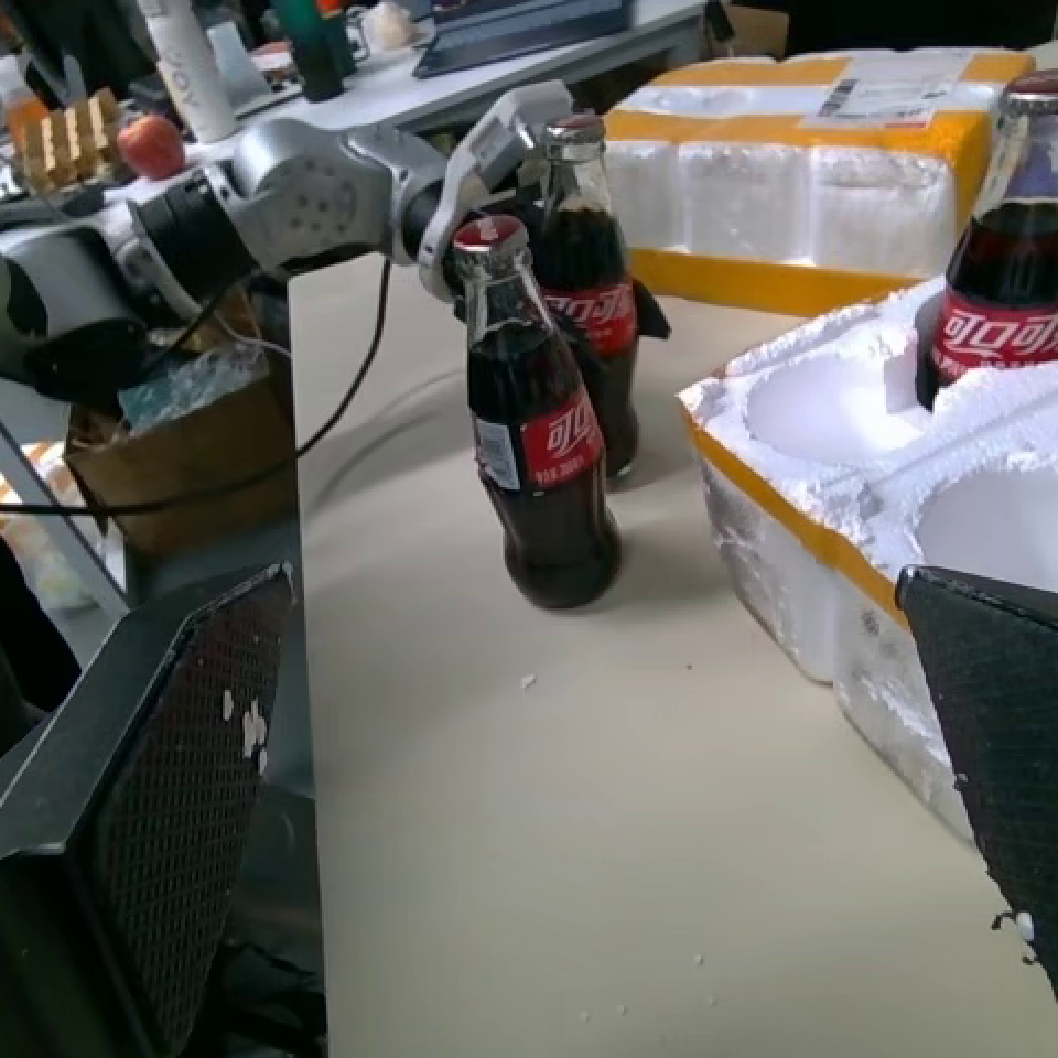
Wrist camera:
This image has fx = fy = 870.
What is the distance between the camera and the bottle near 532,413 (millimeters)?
It's 348mm away.

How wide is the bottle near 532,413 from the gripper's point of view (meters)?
roughly 0.049m

